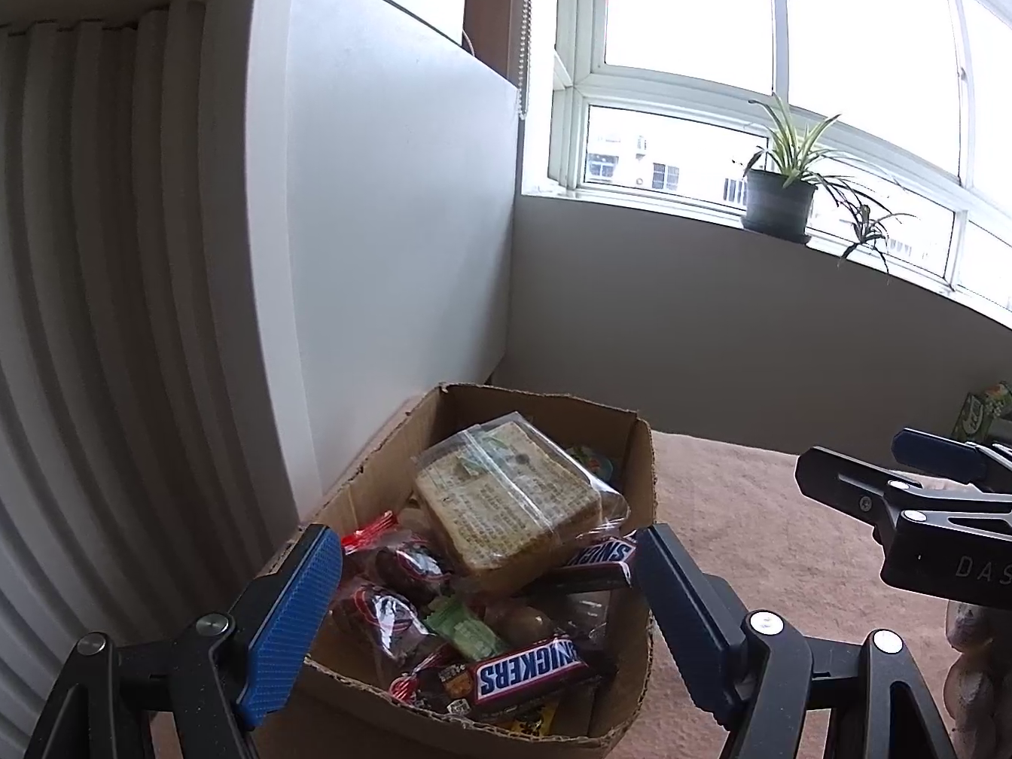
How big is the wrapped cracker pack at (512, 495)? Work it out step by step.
True size ≈ 8.9 cm
Edges: (441, 538), (574, 459)
Size in pixels = √((574 - 441)² + (538 - 459)²) = 155 px
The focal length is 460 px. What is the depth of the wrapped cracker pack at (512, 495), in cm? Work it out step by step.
Depth = focal length · true size / size in pixels = 460 · 8.9 / 155 = 26.4 cm
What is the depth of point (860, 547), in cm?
28.7
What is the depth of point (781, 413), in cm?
81.0
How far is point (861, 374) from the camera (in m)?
0.722
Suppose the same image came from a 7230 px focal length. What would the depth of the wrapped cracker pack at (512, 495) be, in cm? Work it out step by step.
Depth = focal length · true size / size in pixels = 7230 · 8.9 / 155 = 415.1 cm
